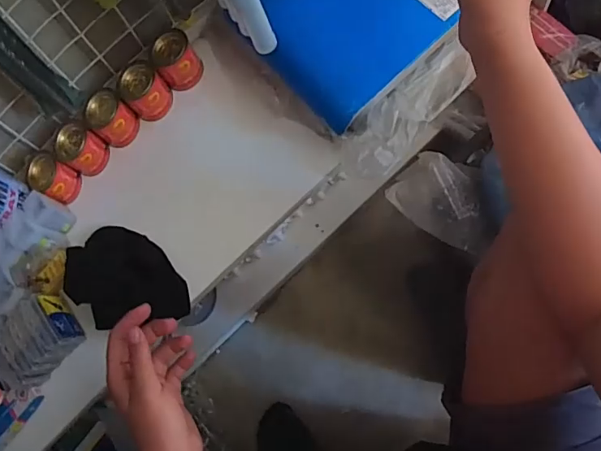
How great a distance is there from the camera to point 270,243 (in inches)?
34.68

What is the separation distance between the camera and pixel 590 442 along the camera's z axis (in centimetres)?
38.0

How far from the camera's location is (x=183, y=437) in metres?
0.410

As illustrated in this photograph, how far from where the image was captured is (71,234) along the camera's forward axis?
63.7 cm

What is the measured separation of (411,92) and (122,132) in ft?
1.228

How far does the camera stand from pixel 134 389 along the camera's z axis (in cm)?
41.2

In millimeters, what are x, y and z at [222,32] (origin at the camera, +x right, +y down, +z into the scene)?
(-117, -257, 650)

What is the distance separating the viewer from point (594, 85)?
0.629 meters

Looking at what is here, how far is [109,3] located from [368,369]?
0.688 m

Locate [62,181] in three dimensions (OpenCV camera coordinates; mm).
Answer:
(-319, -45, 608)

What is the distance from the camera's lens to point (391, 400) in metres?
0.824

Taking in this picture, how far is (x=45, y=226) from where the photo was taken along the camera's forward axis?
0.579 meters

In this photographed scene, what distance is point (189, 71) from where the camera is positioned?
0.617 metres

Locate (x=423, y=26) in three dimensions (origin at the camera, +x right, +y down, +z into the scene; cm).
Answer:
(13.9, -23.3, 54.1)
